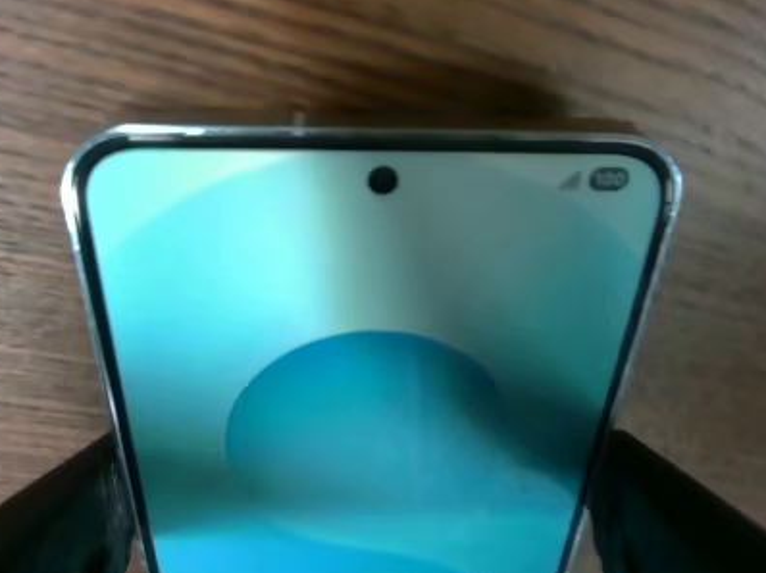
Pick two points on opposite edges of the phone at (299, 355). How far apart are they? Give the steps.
Real size ≈ 6.8 cm
Edges: (99, 355), (630, 355)
Apparent size = 630 − 99 = 531 px
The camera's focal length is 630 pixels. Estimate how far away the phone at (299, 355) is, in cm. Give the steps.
Depth = focal length × real size ÷ apparent size = 630 × 6.8 ÷ 531 = 8.1 cm
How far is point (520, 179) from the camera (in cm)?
7.0
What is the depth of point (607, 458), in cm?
8.8
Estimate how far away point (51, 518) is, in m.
0.068
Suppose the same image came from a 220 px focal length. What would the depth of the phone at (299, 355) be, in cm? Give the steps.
Depth = focal length × real size ÷ apparent size = 220 × 6.8 ÷ 531 = 2.8 cm
